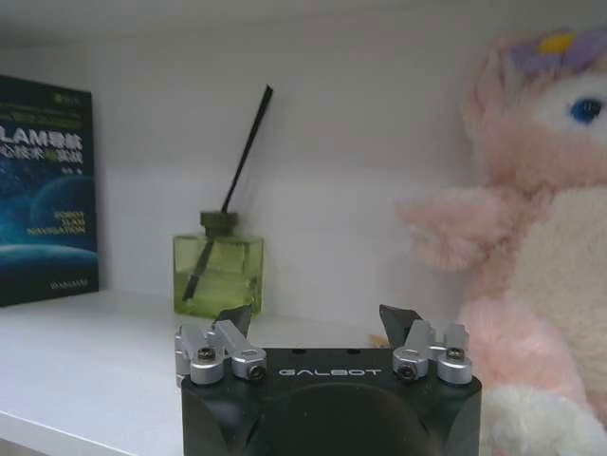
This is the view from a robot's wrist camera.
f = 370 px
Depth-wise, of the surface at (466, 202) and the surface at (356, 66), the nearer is the surface at (466, 202).
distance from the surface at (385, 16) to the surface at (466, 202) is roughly 20.9 cm
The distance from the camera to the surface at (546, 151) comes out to 24.5 cm.
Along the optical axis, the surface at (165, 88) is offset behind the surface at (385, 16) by 8.8 cm.
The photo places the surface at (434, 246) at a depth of 25.9 cm.
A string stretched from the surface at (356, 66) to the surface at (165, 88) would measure 22.6 cm.
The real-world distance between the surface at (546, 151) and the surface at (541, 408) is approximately 16.9 cm.
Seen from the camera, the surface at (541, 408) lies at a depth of 15.3 cm.
